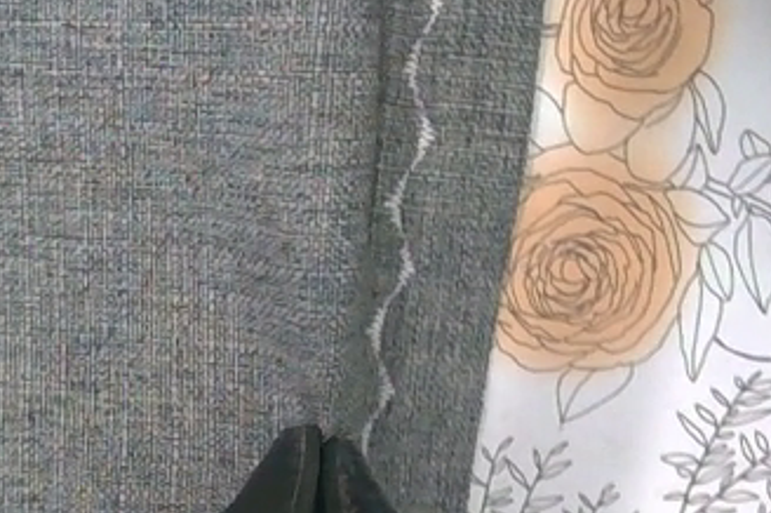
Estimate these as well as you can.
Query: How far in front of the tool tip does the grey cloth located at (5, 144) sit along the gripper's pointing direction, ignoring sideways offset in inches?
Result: Approx. 1.5 in
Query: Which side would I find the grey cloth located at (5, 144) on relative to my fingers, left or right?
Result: Left
